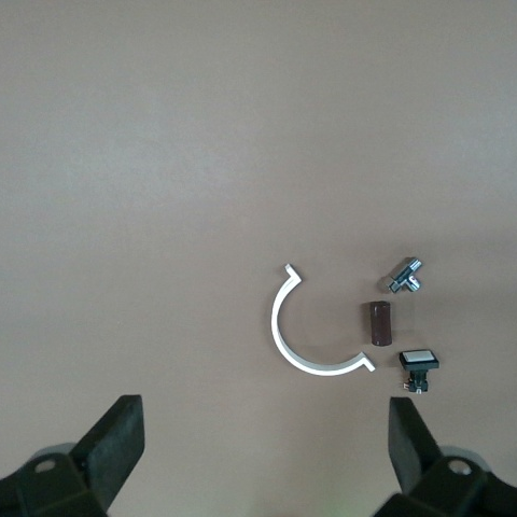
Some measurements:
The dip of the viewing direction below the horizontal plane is 81 degrees.
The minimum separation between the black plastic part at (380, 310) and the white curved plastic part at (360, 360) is 2.0 cm.
